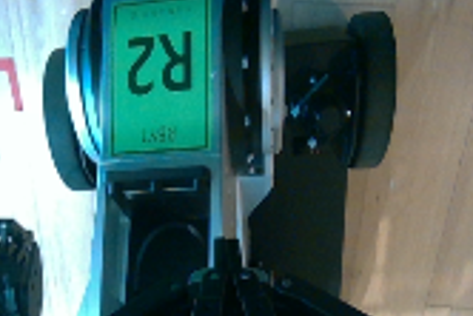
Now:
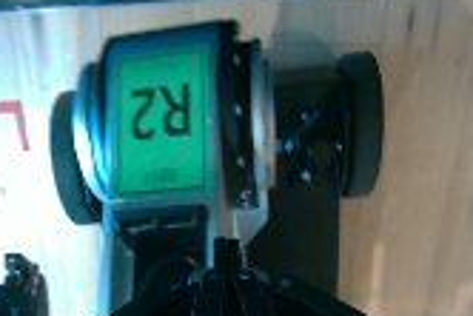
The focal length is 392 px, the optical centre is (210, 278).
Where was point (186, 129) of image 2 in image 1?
[188, 83]
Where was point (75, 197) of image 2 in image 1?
[70, 161]
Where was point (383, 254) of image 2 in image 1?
[388, 229]
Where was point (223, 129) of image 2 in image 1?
[228, 84]
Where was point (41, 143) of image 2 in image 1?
[35, 104]
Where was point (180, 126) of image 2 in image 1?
[181, 80]
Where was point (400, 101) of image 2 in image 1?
[412, 67]
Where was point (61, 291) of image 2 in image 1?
[56, 259]
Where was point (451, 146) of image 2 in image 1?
[464, 117]
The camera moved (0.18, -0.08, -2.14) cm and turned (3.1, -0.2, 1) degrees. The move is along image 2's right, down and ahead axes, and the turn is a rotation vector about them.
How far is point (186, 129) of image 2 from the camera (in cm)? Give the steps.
Match in image 1: (188, 83)
Lens distortion: too large to triangulate
Depth by eye ≈ 27.7 cm
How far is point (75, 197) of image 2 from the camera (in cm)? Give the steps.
Match in image 1: (70, 161)
Lens distortion: too large to triangulate
Depth by eye ≈ 59.5 cm
